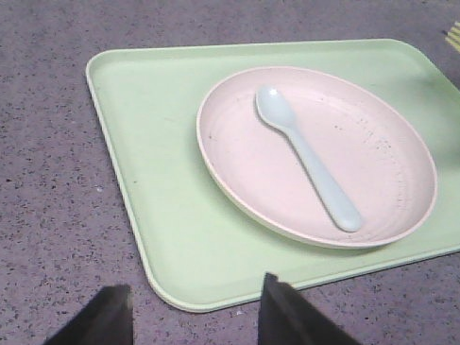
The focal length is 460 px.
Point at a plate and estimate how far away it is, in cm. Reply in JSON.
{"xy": [371, 150], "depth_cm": 41.4}
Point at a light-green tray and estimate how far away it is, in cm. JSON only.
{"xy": [208, 255], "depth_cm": 32.1}
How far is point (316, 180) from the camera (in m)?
0.369
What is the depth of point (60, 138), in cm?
36.7
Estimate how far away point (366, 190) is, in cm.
38.2
